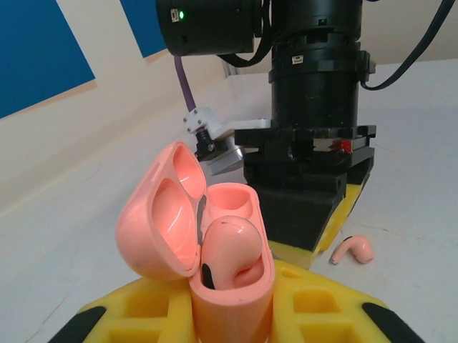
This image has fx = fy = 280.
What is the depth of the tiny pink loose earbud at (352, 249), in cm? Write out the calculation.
True span ≈ 2.8 cm
Endpoints: (334, 250), (372, 249)
Apparent span = √((372 - 334)² + (250 - 249)²) = 38 px
Distance = focal length · true span / apparent span = 280 · 2.8 / 38 = 20.6 cm
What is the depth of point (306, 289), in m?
0.069
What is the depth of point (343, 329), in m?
0.057
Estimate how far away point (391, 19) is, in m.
0.557
